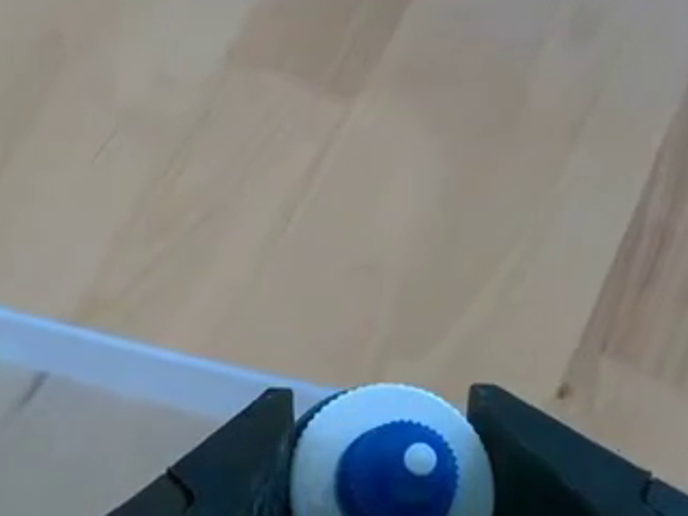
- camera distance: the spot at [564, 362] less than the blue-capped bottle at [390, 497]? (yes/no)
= no
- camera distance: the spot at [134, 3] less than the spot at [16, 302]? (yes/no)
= no
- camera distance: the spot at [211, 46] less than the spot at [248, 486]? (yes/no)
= no
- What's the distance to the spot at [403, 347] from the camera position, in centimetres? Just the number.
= 20.7
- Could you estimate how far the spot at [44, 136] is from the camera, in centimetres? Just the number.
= 22.8
